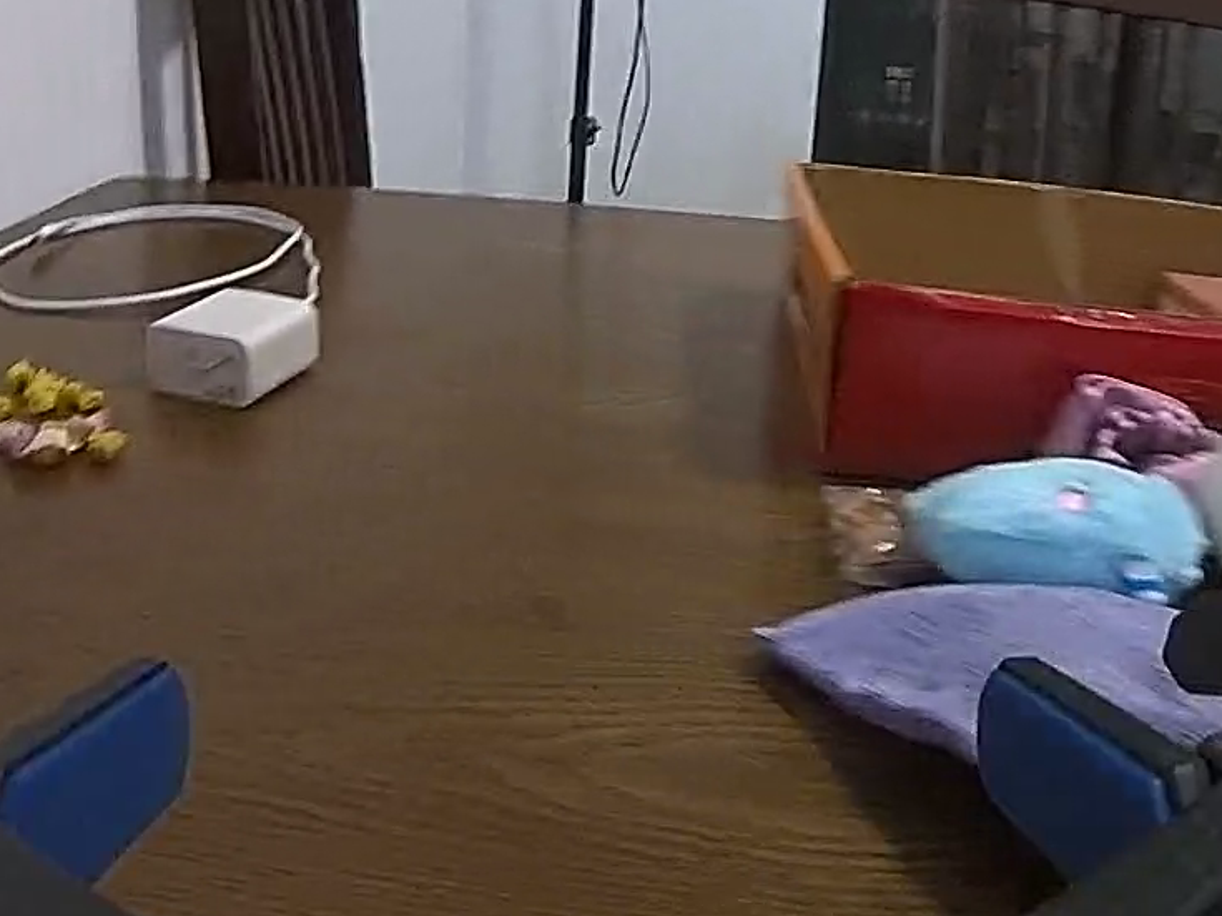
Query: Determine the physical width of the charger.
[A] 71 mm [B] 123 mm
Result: [A]
